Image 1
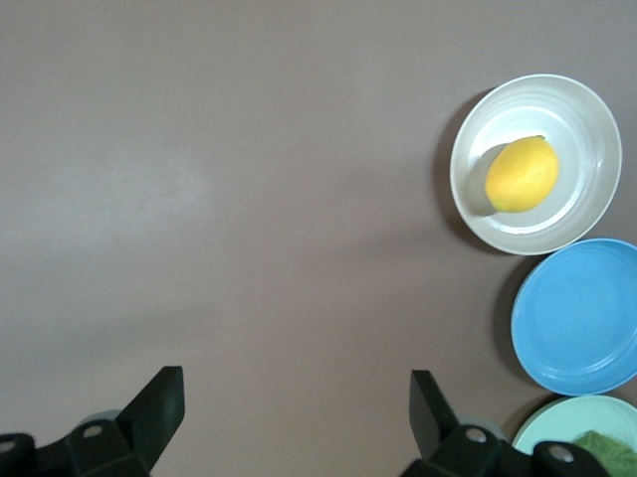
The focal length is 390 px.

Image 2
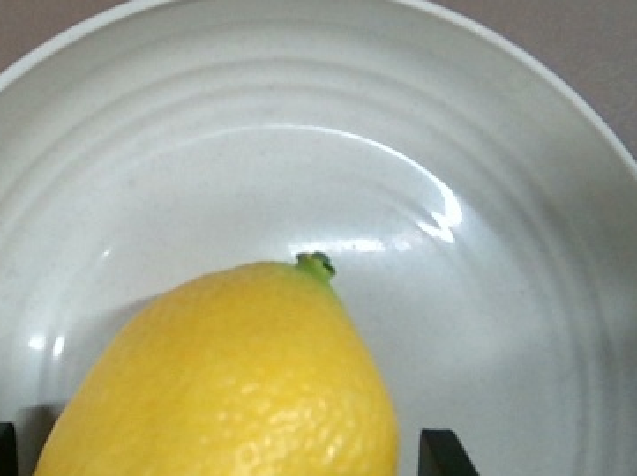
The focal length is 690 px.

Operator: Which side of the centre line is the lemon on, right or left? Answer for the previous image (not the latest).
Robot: right
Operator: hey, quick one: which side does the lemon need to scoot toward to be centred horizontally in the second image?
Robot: right
